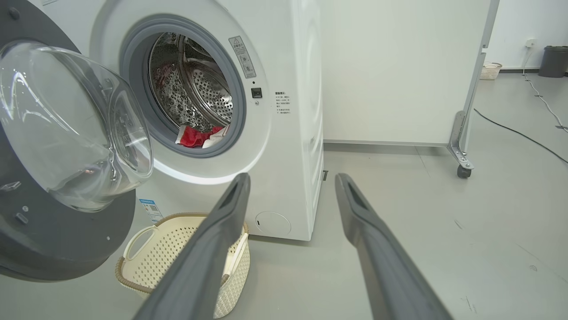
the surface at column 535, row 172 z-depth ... 87 cm
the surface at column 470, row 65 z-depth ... 79 cm
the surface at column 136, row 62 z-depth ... 51 cm
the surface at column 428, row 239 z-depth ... 66 cm
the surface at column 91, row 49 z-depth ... 49 cm
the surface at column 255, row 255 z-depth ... 67 cm
